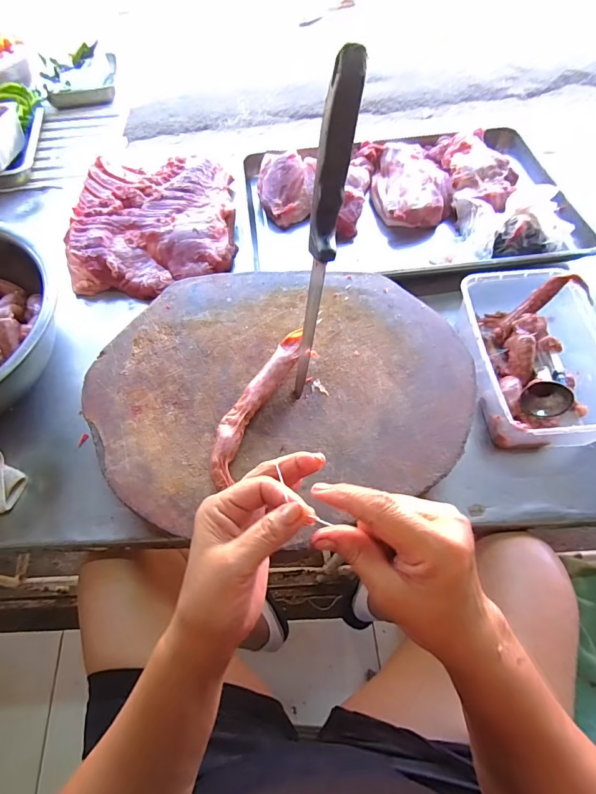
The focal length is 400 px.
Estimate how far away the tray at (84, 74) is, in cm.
108.8
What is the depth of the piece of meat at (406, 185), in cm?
76.6
